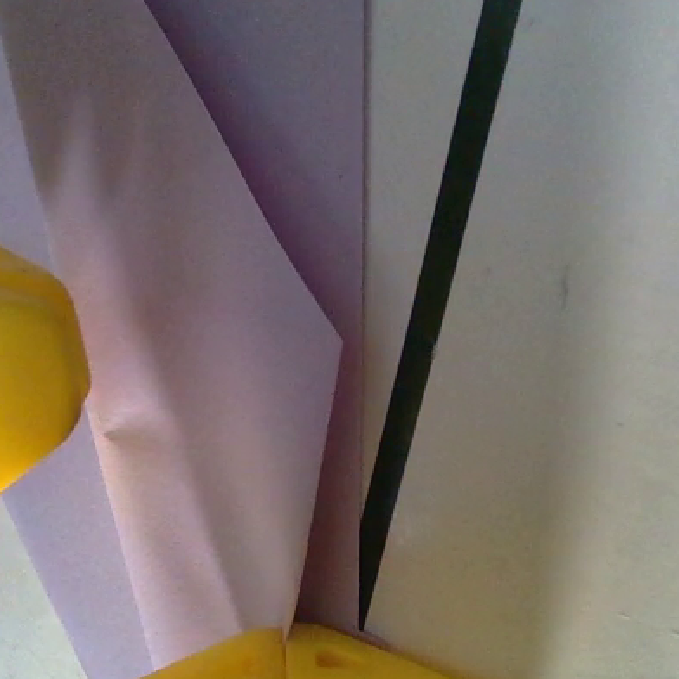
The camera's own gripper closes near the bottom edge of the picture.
[request] Does the end effector need a leftward or rightward shift to align with the paper located at 212,347?
[reply] left
[request] How much more forward travel do the fingers need to be level with the paper located at 212,347? Measure in inches. Round it. Digits only.
[reply] 1
